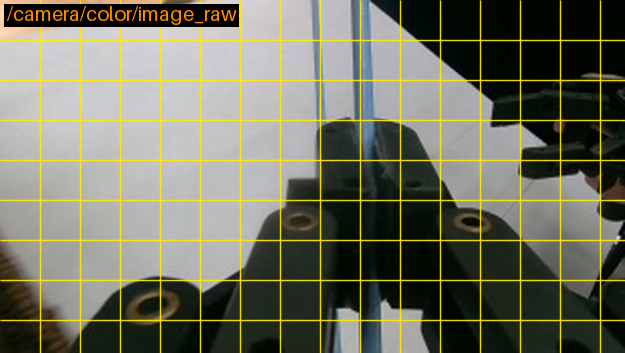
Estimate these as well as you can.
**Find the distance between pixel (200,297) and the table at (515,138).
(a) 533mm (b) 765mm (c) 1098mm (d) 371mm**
a

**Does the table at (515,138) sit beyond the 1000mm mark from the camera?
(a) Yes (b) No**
b

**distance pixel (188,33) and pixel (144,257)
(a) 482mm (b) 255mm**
b

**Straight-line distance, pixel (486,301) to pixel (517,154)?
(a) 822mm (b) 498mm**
b

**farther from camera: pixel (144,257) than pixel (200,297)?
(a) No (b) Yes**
b

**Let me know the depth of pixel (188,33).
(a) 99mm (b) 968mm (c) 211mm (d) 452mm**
d

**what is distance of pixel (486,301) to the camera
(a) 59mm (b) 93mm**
a

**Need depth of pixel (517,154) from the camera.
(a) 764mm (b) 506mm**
b

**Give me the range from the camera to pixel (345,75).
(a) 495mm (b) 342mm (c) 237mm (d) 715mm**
a

